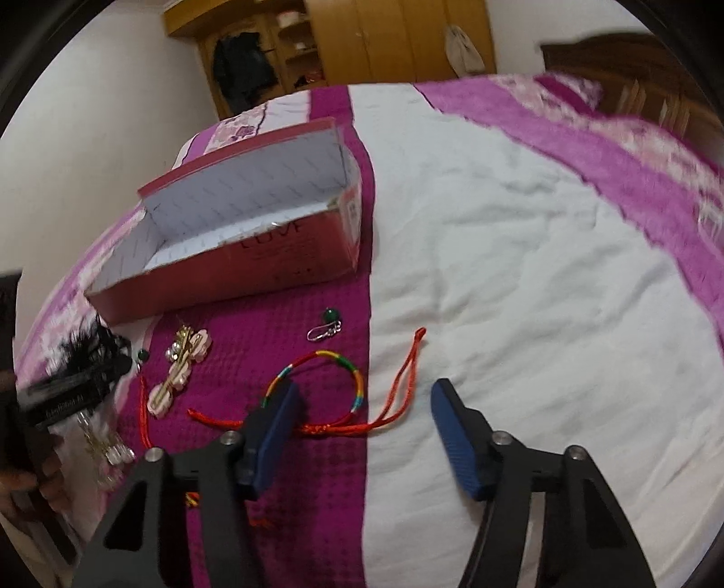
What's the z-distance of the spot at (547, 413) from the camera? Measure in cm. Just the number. 9.1
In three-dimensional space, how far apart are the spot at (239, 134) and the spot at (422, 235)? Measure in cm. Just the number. 111.3
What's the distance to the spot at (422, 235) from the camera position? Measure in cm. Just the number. 18.8
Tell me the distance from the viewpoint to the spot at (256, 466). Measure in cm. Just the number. 6.6
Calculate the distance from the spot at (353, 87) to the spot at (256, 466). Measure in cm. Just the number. 134.0
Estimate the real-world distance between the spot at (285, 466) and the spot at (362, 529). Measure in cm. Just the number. 4.2
